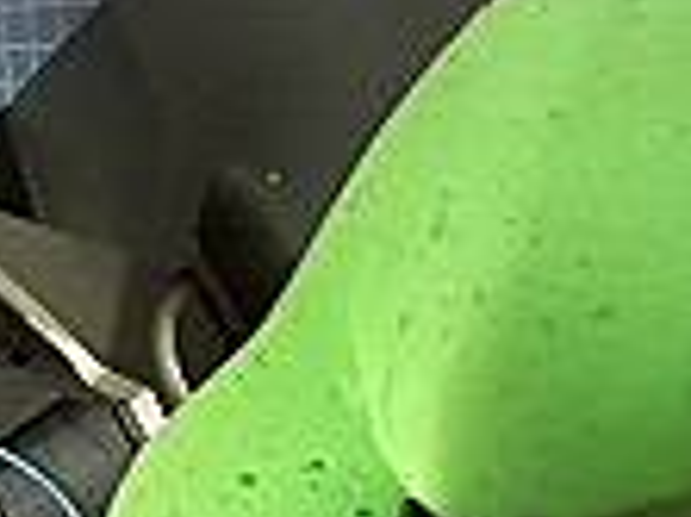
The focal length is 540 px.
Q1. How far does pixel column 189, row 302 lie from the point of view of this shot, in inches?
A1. approximately 11.7 in

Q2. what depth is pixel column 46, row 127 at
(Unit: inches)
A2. approximately 18.3 in

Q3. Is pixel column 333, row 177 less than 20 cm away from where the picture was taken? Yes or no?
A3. no

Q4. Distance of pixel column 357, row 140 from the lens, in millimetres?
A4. approximately 308 mm

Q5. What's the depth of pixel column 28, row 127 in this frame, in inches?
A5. approximately 18.8 in

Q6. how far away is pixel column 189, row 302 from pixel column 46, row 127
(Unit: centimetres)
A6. approximately 27.1 cm

